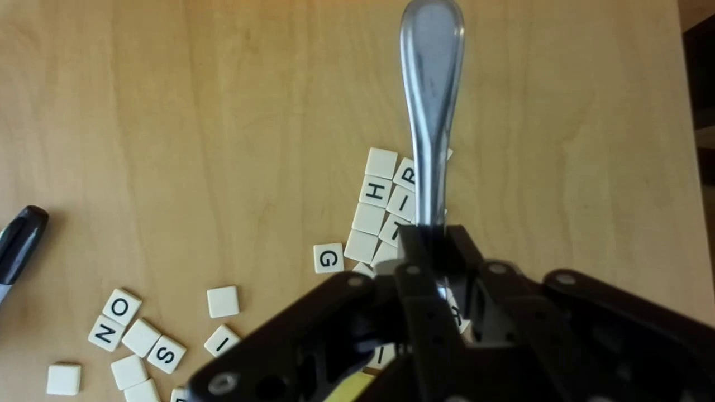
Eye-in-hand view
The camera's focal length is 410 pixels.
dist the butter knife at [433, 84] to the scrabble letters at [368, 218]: 13.7 cm
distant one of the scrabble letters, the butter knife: the scrabble letters
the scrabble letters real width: 1.9 cm
